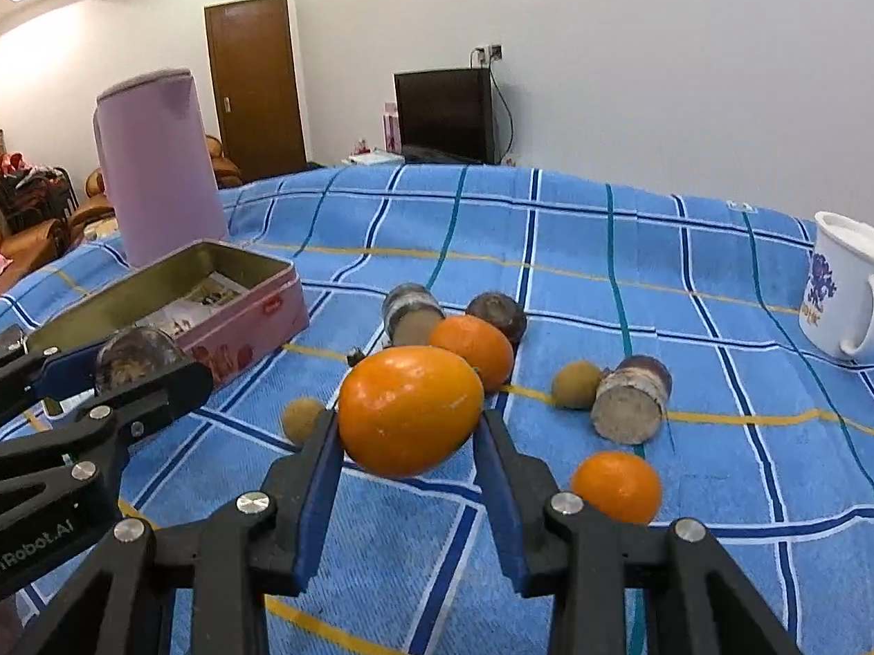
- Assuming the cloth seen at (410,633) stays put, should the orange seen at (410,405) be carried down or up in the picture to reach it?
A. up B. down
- B. down
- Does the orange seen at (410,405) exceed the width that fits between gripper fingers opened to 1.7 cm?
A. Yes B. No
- A. Yes
